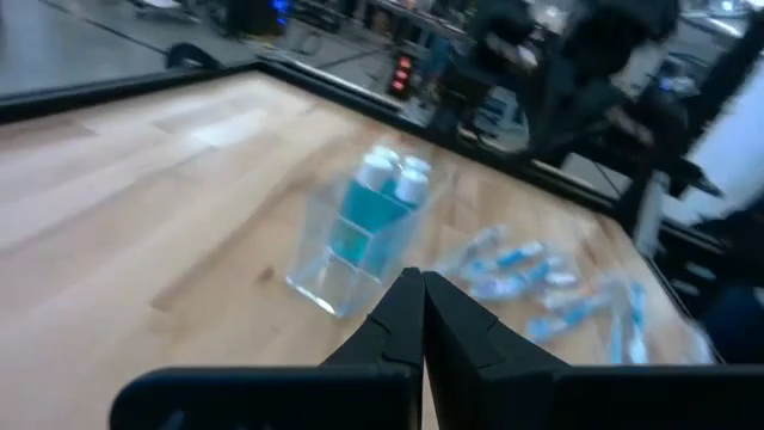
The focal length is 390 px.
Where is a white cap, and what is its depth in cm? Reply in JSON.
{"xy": [412, 183], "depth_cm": 29.1}
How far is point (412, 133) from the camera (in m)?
0.61
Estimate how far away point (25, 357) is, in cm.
17.5
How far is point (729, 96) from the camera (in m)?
0.55
